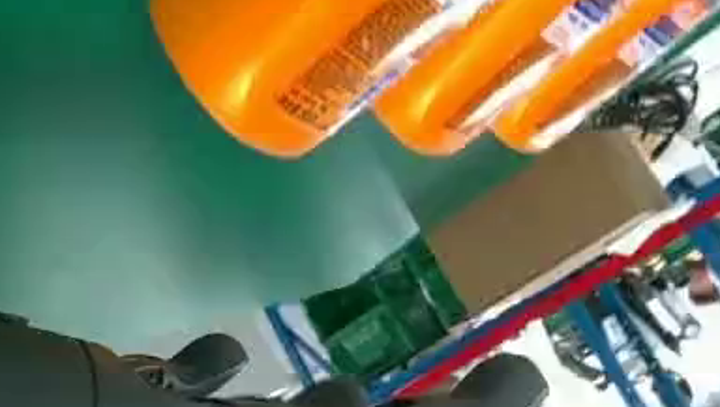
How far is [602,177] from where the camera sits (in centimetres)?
85.3

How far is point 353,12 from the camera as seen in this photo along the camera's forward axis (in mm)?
259

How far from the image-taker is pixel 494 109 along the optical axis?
1.264 ft

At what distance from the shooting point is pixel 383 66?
28.3 centimetres

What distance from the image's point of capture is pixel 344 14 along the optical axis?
0.851ft

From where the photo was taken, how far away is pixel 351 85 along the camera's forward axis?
284 mm

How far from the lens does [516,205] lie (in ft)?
2.912

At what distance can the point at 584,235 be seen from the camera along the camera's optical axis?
859mm

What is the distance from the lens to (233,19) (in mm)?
261

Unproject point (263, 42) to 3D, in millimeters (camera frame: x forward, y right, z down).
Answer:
(262, -31, -52)

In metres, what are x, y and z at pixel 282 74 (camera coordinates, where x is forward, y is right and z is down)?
(0.269, -0.026, -0.043)
